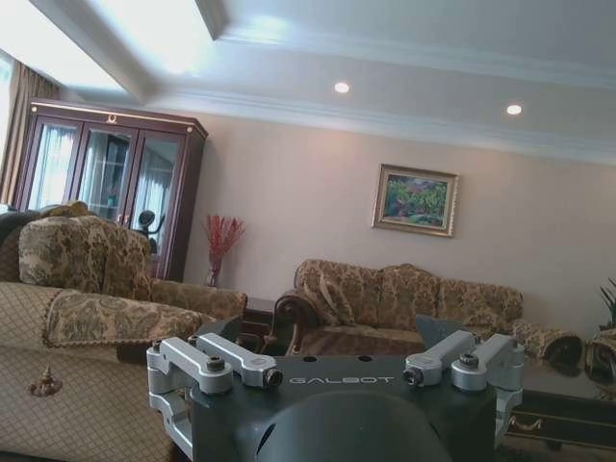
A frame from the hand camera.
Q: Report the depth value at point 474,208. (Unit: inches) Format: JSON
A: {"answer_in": 148.2}
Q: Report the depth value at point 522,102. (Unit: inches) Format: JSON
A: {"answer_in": 127.6}
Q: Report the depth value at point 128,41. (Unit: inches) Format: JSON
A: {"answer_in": 123.2}
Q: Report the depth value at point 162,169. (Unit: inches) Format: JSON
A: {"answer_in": 135.8}
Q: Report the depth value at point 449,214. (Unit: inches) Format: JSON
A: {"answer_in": 147.4}
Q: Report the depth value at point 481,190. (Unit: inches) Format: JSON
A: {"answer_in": 148.8}
